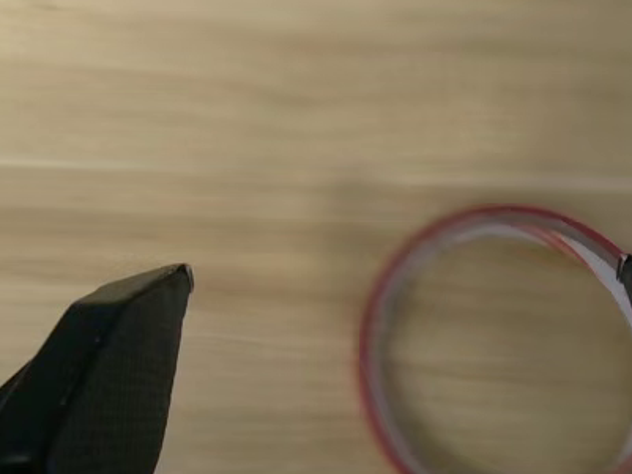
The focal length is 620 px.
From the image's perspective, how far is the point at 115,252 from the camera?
0.581 feet

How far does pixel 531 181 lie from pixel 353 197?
5.4cm

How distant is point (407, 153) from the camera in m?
0.19

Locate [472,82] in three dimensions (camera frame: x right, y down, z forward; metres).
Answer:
(0.050, -0.049, 0.196)

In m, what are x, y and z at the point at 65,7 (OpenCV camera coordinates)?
(-0.081, -0.075, 0.204)

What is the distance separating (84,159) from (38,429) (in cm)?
13.7

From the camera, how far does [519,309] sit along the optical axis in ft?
0.56

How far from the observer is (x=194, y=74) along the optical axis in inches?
7.71

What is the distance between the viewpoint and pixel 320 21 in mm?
203

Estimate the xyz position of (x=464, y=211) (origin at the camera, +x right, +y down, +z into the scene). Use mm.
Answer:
(43, -7, 180)

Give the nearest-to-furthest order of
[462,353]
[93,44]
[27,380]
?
[27,380] < [462,353] < [93,44]

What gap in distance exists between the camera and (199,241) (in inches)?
6.98

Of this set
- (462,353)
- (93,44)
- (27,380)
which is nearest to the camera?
(27,380)

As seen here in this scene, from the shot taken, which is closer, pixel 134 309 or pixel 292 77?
pixel 134 309

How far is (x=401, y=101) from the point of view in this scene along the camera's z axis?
0.19m

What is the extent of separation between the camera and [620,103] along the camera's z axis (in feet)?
0.64

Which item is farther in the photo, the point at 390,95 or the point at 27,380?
the point at 390,95

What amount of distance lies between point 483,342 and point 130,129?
12.0 centimetres

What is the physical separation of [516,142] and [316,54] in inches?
2.72

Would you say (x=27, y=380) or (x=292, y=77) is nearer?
(x=27, y=380)

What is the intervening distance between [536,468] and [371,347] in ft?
0.17

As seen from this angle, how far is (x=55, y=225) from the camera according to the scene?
18.0 centimetres

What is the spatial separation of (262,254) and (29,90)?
0.296 ft
